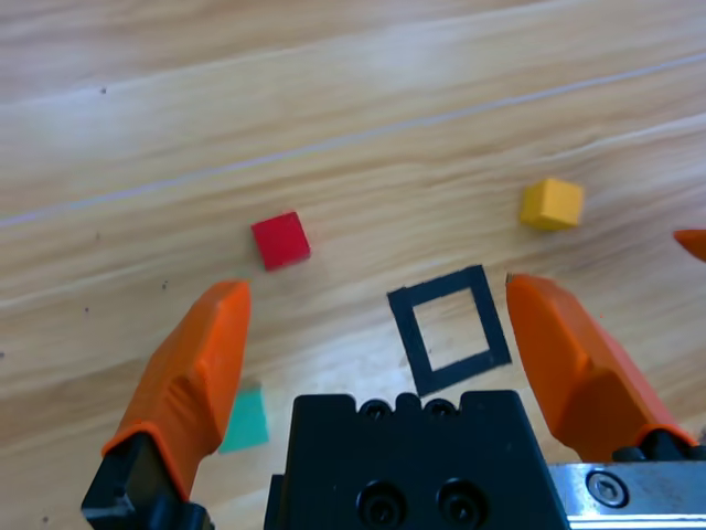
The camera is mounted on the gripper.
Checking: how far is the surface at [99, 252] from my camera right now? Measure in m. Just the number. 0.375
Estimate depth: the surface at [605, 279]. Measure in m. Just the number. 0.454
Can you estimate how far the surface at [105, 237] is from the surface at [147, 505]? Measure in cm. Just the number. 35.7
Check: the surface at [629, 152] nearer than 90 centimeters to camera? Yes.
